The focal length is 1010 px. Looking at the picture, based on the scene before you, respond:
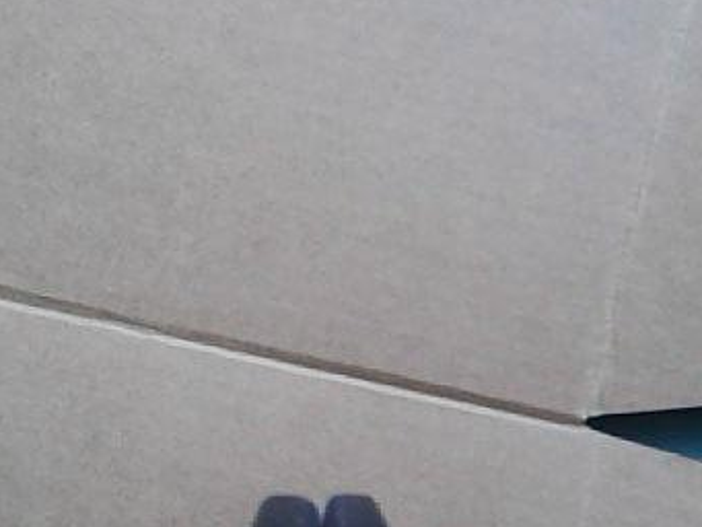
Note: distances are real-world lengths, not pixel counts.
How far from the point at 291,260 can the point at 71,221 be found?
5.0cm

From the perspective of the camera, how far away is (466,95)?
225mm

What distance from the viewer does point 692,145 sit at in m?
0.224

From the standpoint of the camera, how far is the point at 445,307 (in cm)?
21.8

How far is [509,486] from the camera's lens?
211 millimetres

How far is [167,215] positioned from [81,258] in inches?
0.84

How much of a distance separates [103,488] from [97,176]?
0.222 feet

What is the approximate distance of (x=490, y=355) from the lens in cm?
21.7

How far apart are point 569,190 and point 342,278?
52 millimetres

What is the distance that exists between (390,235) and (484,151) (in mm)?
28

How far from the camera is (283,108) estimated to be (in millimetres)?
224

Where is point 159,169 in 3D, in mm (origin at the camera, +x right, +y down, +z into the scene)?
(-42, -20, 221)

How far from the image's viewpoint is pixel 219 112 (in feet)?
0.733

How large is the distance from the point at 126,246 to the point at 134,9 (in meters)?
0.053

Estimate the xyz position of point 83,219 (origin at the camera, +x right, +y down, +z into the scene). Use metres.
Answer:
(-0.059, -0.010, 0.222)

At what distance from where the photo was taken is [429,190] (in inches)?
8.72

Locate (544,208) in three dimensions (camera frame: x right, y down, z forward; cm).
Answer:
(4.1, -1.2, 22.1)

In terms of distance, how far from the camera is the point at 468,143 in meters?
0.223
